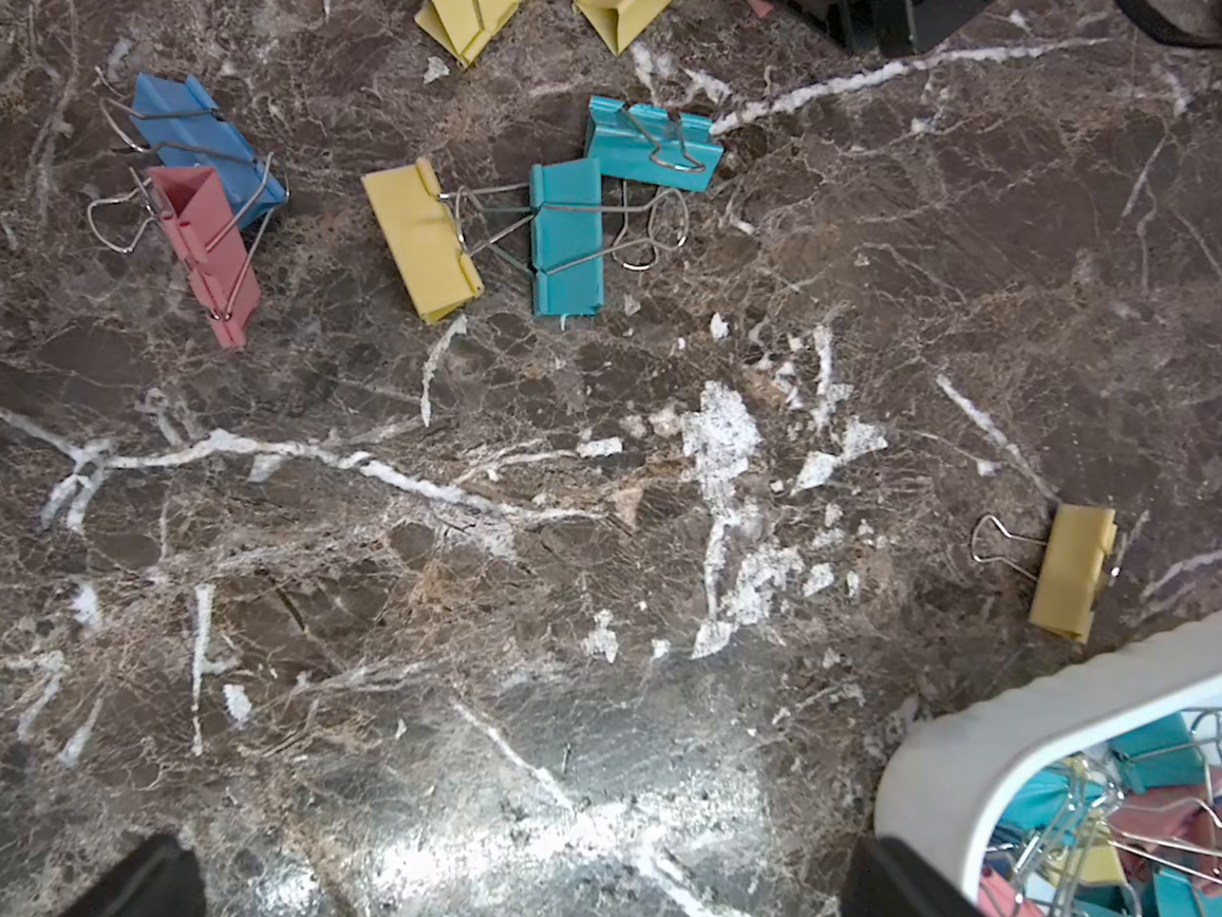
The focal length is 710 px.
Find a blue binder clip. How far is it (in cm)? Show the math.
Position in the image: (654, 145)
Edge pixels: (588, 133), (721, 158)
Span in the image = sqrt((721 - 588)**2 + (158 - 133)**2) = 135 px
Real span ~ 5.2 cm
Distance = focal length * real span / span in the image = 710 * 5.2 / 135 = 27.3 cm
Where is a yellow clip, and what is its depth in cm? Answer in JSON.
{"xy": [414, 220], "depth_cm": 25.3}
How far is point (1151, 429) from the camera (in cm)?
32.1
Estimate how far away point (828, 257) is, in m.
0.30
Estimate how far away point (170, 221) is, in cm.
20.6
